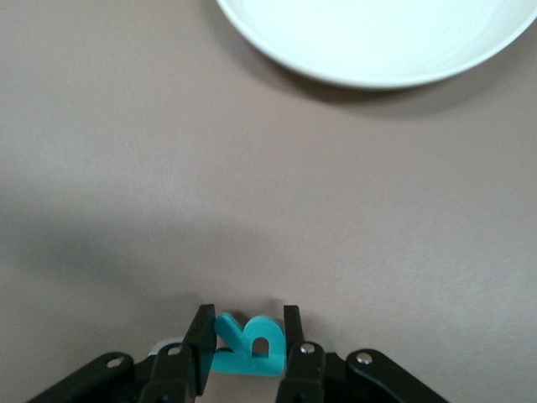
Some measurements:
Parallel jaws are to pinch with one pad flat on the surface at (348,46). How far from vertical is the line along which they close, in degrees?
7

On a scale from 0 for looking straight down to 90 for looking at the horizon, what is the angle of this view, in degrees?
11

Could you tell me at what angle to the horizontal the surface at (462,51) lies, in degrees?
38

